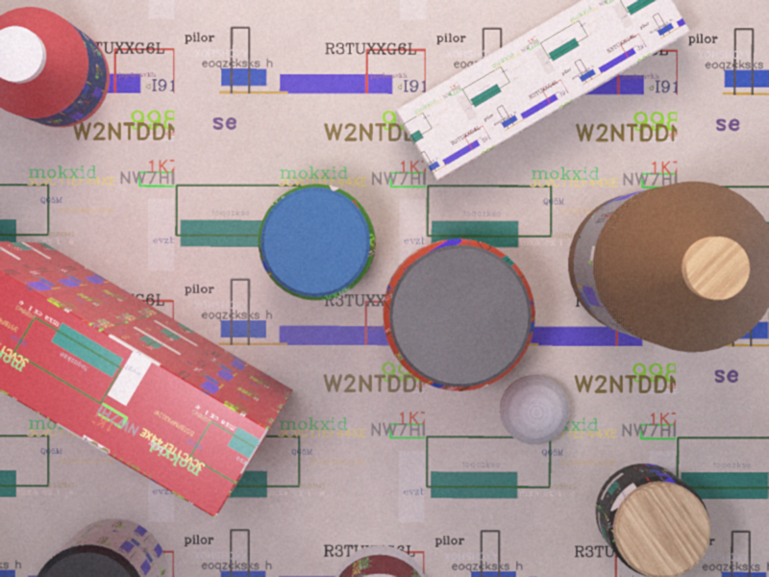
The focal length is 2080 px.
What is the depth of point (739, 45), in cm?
129.9
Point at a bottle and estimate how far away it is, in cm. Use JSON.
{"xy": [49, 68], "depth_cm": 116.5}
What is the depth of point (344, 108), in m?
1.300
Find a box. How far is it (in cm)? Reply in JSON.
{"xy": [130, 376], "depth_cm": 102.0}
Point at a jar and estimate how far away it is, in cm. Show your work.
Location: (458, 314)
Opposite edges: (458, 238), (458, 390)
Size in pixels = 390 - 238 = 152 px
Physical size ≈ 8.8 cm
Depth = focal length × physical size / size in pixels = 2080 × 8.8 / 152 = 120.4 cm
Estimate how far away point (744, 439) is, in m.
1.304
